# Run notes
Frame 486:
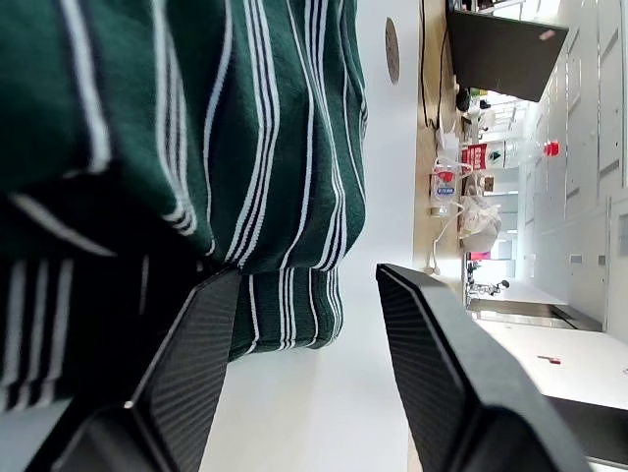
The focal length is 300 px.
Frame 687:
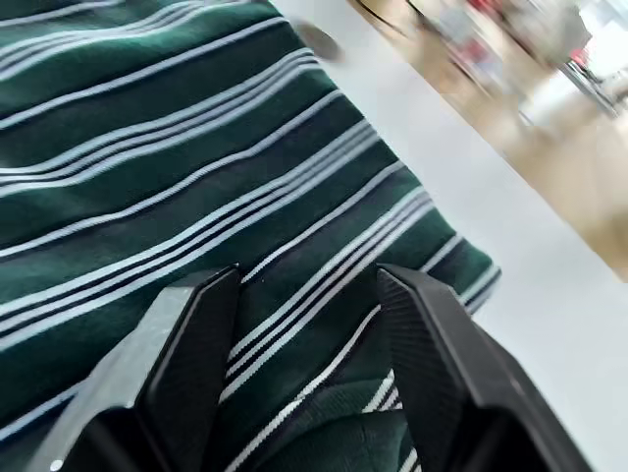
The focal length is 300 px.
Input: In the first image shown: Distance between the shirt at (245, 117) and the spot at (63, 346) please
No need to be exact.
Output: 74 millimetres
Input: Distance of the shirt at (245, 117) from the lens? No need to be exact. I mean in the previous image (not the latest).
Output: 87 millimetres
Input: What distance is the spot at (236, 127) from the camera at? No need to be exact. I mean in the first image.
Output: 86 millimetres
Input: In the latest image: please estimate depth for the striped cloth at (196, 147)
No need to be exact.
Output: 111 millimetres
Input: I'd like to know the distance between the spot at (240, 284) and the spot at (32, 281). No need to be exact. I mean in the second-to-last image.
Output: 56 millimetres
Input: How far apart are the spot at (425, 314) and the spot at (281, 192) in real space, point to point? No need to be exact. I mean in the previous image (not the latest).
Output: 62 millimetres
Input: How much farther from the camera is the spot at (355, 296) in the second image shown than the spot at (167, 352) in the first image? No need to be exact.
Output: 48 millimetres
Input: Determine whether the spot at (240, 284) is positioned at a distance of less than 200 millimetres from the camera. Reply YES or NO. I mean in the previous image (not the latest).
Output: YES
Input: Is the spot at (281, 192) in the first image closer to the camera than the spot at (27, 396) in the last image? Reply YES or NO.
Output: NO
